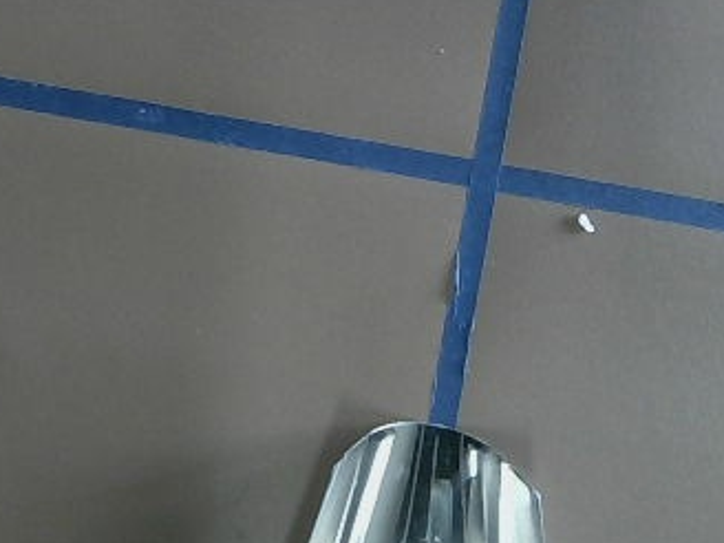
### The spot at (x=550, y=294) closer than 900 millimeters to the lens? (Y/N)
Y

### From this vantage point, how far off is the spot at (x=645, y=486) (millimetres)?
369

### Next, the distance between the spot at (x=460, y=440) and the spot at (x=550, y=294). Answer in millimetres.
60

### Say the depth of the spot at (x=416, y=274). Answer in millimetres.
361

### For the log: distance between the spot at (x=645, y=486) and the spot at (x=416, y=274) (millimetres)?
110

